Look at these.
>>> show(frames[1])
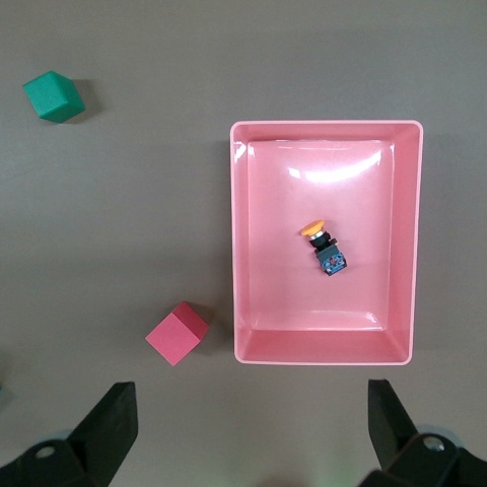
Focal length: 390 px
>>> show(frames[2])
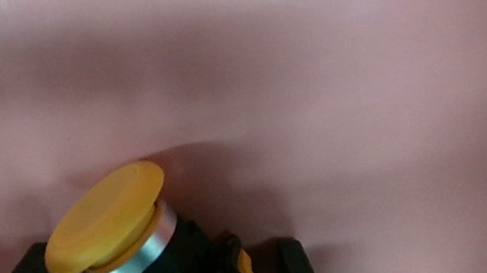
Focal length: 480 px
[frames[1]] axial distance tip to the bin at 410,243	359 mm
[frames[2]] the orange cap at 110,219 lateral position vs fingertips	Left: 12 mm
